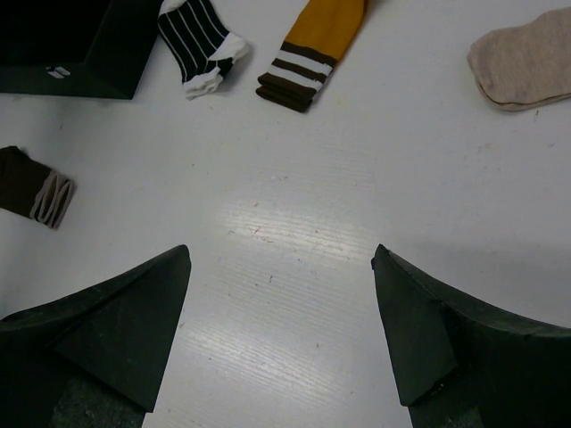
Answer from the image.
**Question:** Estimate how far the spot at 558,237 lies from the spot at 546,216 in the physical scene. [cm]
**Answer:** 1.8 cm.

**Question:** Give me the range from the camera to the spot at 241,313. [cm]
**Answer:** 33.8 cm.

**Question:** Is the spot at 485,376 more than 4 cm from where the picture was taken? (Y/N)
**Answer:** Y.

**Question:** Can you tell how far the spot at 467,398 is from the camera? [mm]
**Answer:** 70 mm.

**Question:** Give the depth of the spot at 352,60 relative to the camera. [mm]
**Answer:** 370 mm.

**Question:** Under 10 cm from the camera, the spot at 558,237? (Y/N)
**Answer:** N.

